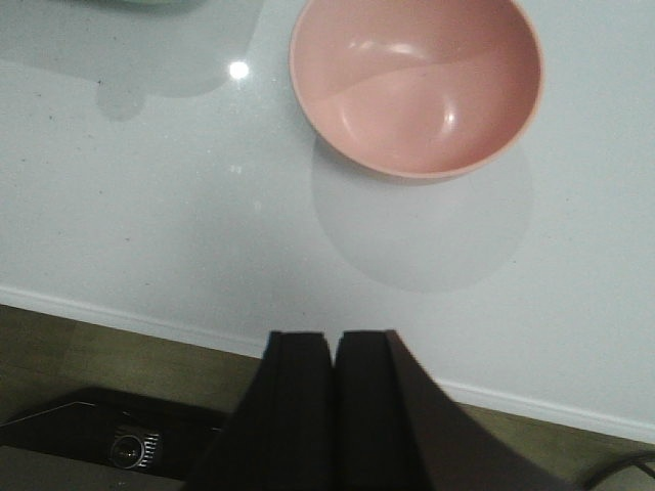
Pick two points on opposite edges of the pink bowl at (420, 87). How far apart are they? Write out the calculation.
True size ≈ 12.7 cm
Opposite edges: (294, 88), (539, 88)
Apparent size = 539 - 294 = 245 px
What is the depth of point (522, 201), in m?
0.304
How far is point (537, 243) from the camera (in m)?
0.297
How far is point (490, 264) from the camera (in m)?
0.292
